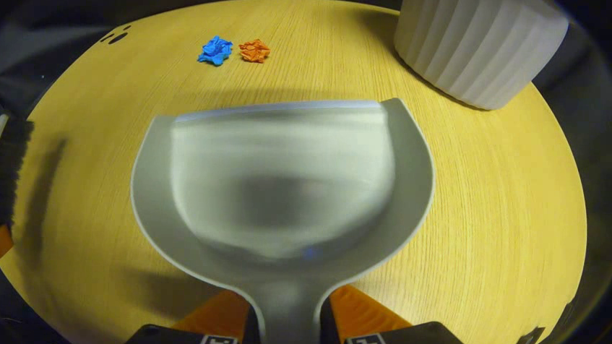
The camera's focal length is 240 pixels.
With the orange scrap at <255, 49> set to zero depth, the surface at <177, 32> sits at 0.06 meters.
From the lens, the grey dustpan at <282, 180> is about 0.17 meters away.
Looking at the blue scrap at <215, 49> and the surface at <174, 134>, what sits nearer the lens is the surface at <174, 134>.
